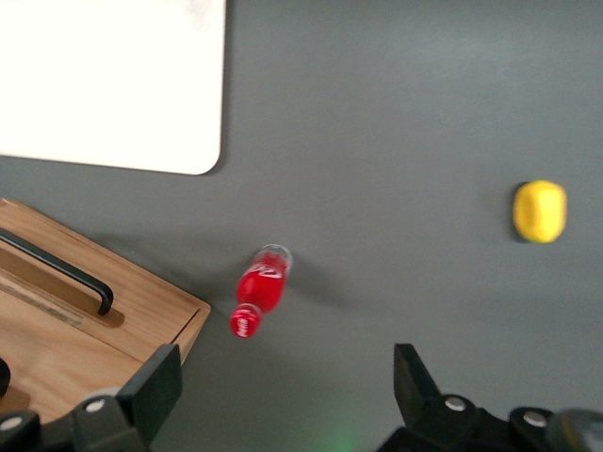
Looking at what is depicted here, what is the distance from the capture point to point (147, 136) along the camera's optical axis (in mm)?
493

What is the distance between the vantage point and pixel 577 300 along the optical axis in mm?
522

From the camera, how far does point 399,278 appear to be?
0.527 meters

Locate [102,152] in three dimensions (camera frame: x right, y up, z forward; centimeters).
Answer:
(-28.3, 10.4, 50.1)

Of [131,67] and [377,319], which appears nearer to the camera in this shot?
[131,67]

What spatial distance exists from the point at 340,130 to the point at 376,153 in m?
0.057

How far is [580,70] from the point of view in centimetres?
44.7

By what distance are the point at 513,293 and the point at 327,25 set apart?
0.450m

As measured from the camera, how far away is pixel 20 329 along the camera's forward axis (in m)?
0.349

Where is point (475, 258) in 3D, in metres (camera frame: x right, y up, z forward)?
(0.241, -0.045, 0.514)

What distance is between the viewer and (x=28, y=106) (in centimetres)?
49.0

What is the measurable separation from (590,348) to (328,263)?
41.6 centimetres

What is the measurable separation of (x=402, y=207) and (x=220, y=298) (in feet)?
0.981

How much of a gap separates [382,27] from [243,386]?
1.843 ft

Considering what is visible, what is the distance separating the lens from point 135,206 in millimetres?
522

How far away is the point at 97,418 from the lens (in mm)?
91

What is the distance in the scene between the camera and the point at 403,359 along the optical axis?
125mm

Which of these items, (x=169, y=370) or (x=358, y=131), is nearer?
(x=169, y=370)

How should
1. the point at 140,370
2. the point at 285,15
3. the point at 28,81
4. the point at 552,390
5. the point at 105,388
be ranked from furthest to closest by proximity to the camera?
the point at 552,390 → the point at 28,81 → the point at 285,15 → the point at 105,388 → the point at 140,370

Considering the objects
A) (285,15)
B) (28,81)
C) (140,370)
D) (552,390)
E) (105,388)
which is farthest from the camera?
(552,390)

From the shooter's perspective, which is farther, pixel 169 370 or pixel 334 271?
pixel 334 271

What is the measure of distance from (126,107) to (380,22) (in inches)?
13.69

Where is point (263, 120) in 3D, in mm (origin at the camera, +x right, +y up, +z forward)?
(-56, 142, 482)
